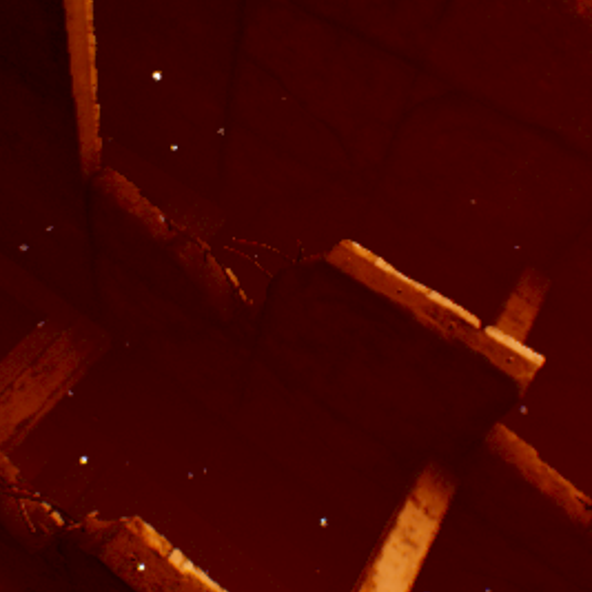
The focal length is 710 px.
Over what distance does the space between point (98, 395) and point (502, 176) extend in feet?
28.2

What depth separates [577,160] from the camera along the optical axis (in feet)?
26.3

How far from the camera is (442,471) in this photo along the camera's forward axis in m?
8.00

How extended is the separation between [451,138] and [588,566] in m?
4.69

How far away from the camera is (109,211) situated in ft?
27.1

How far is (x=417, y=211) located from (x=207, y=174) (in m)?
3.95

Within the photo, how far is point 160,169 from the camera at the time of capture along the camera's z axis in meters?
12.8

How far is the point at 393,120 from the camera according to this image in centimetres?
890

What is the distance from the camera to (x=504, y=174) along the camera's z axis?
8.70 m

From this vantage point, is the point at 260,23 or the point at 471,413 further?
the point at 260,23

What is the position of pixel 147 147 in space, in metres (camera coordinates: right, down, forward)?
(-2.72, -2.75, 12.51)

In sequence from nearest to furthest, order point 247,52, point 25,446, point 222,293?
point 222,293, point 247,52, point 25,446

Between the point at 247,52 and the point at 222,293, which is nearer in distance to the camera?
the point at 222,293

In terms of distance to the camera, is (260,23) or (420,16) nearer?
(420,16)

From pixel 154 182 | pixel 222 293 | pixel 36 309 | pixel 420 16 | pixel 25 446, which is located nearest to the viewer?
pixel 420 16

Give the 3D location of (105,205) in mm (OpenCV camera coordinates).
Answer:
(-2264, -1115, 8220)

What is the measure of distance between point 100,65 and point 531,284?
7.66 metres

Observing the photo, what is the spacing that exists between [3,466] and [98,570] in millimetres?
1710

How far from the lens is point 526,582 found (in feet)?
29.0

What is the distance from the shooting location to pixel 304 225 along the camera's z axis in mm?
11636

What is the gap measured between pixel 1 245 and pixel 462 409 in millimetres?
7731

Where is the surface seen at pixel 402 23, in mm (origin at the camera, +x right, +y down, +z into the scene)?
(1231, -3178, 7819)

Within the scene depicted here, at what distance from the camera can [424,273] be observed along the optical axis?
10840 mm
